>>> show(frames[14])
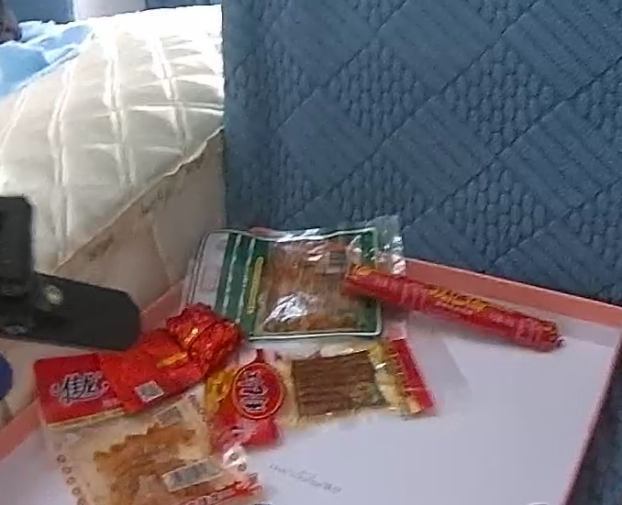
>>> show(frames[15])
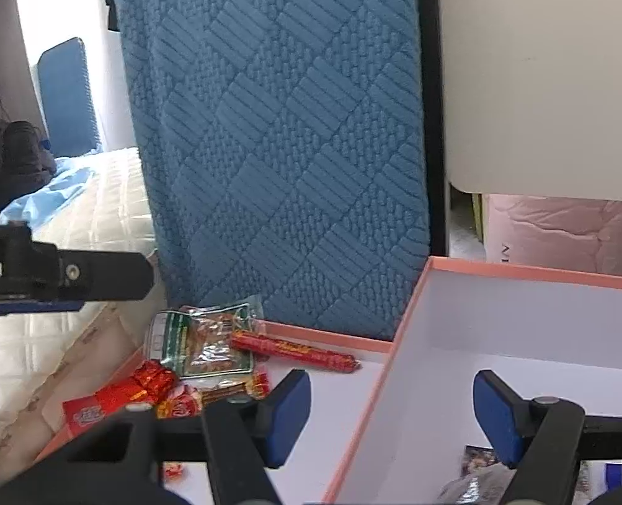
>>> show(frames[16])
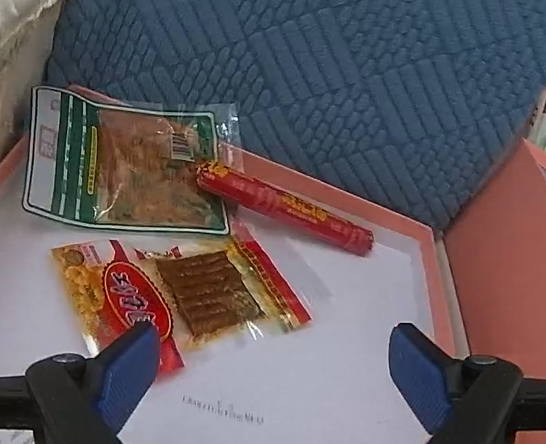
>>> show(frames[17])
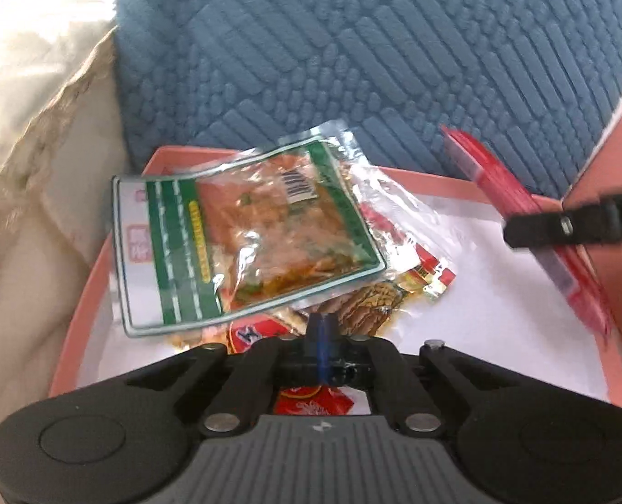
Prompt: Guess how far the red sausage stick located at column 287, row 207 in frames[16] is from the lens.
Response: 36.3 centimetres

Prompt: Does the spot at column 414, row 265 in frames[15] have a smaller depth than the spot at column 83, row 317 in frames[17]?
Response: No

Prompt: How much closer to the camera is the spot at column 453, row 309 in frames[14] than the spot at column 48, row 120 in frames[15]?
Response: 132.6 centimetres

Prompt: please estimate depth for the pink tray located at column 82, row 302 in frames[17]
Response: 16.0 centimetres

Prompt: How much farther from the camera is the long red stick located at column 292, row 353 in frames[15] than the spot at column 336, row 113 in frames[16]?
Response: 9.9 centimetres

